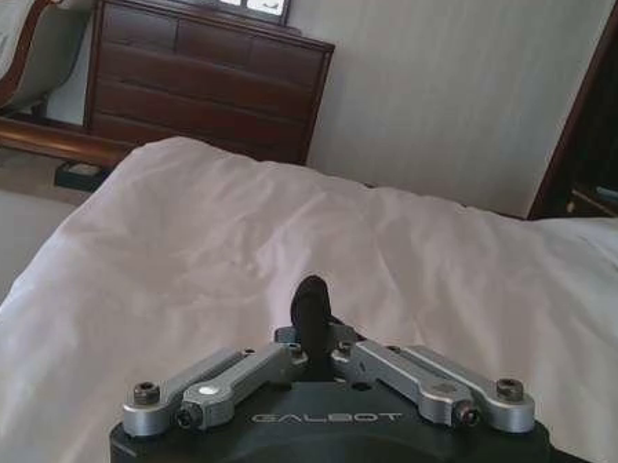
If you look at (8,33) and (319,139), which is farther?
(319,139)

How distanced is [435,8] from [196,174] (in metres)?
2.497

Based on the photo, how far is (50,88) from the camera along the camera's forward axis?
2.752 m

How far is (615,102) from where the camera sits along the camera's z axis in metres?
3.215

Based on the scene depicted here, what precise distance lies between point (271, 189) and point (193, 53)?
5.780 ft

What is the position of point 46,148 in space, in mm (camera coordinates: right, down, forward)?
(-620, -197, 1243)

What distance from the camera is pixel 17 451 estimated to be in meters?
0.374

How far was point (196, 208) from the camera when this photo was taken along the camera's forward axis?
937 millimetres

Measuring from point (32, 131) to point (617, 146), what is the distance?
318.0cm

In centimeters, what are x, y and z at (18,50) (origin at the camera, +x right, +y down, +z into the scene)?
(-126.4, -78.9, 226.7)

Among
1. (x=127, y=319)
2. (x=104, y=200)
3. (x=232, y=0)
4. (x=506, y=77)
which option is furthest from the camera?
(x=506, y=77)

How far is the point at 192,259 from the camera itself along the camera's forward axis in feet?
2.504

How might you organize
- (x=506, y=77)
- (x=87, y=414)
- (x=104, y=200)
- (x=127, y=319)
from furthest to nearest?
(x=506, y=77) → (x=104, y=200) → (x=127, y=319) → (x=87, y=414)

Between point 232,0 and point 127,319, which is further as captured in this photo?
point 232,0

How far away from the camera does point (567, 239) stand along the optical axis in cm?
134.9

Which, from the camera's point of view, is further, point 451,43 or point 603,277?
point 451,43

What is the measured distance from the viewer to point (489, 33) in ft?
10.399

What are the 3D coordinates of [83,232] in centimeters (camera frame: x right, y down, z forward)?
(-30.3, 0.1, 71.5)

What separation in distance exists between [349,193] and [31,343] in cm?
84.1

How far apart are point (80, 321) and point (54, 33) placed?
7.792ft

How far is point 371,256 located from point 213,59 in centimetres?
201.6

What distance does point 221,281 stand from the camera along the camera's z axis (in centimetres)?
72.1

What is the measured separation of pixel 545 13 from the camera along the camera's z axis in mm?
3152
